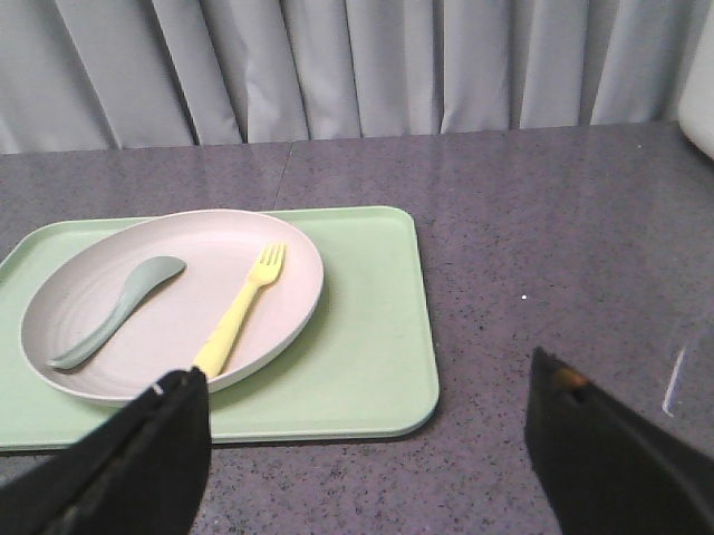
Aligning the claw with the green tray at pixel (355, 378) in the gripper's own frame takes 0.1 in left and 5.5 in down.
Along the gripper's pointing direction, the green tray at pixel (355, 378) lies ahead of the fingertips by 8.9 in.
